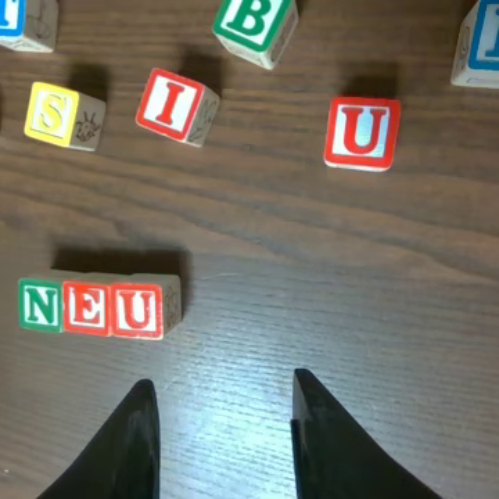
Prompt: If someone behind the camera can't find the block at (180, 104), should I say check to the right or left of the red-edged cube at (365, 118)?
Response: Left.

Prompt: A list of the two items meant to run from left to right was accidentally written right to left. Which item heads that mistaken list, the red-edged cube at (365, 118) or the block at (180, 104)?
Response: The red-edged cube.

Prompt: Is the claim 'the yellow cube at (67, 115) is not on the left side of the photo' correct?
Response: No.

